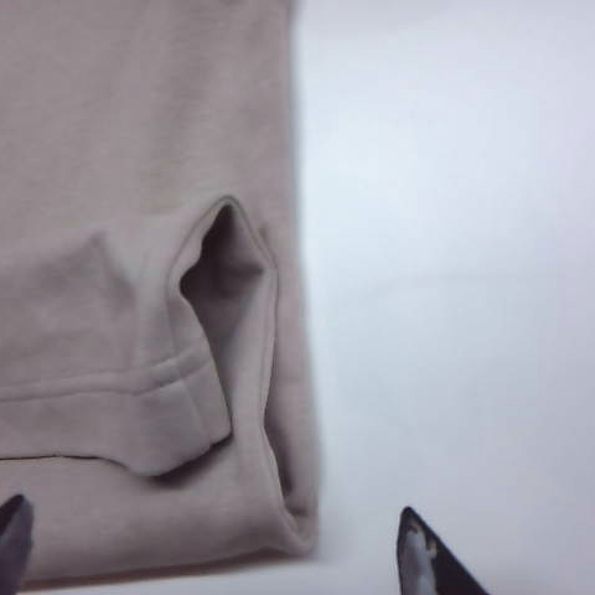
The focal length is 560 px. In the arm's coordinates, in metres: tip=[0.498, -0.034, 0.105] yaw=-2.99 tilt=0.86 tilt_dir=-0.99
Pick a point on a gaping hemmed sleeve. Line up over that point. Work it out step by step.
Gaping hemmed sleeve: at (216, 285)
Going straight down, the gripper lands at: (335, 481)
Offset right in the picture ~ -0.033 m
Offset up in the picture ~ 0.053 m
Picture right, in the arm's axes = (cos(yaw), sin(yaw)) = (cos(-2.99), sin(-2.99)) = (-0.989, -0.151)
Picture up, in the arm's axes = (-sin(yaw), cos(yaw)) = (0.151, -0.989)
Move = offset right * picture right + offset up * picture up = -0.033 * (-0.989, -0.151) + 0.053 * (0.151, -0.989) = (0.041, -0.047) m
New position = tip + move = (0.498, -0.034) + (0.041, -0.047) = (0.539, -0.081) m
Length of the move = sqrt(0.041**2 + (-0.047)**2) = 0.062 m
Lined up before moving (within 0.02 m)? 0.062 >= 0.02, so no
